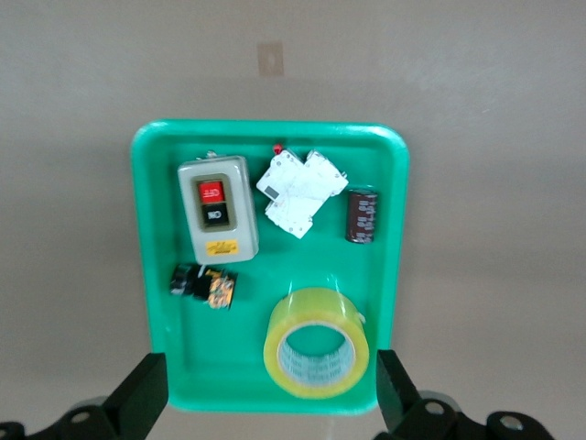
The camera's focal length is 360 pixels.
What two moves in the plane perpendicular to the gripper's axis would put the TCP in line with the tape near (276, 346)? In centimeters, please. left: 1.1 / down: 8.3
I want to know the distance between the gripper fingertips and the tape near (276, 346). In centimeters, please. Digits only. 21.4
